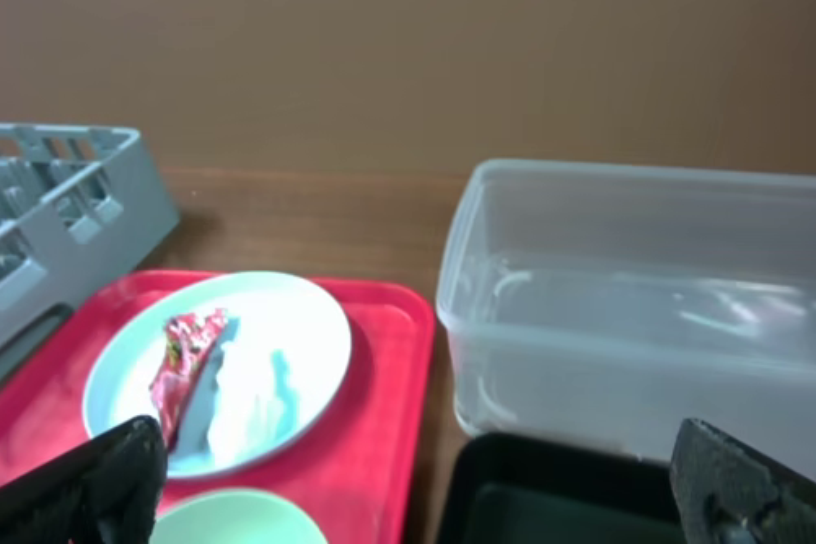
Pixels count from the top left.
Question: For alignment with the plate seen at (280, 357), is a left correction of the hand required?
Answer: Yep.

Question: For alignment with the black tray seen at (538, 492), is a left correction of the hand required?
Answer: Nope.

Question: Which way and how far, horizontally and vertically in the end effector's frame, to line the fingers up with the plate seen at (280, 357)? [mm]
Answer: Aligning the claw with the plate seen at (280, 357) in the gripper's frame takes 103 mm to the left and 164 mm down.

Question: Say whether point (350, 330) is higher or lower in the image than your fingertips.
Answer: Point (350, 330) is higher in the image.

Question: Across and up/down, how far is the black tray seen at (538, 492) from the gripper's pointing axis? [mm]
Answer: Move the gripper 68 mm to the right and 184 mm down.

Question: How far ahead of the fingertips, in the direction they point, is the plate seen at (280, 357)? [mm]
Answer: Approximately 249 mm.

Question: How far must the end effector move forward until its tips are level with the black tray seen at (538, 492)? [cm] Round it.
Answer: 15 cm from the fingertips.

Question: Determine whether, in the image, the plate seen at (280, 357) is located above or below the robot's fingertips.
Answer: In the image, the plate seen at (280, 357) is above the robot's fingertips.

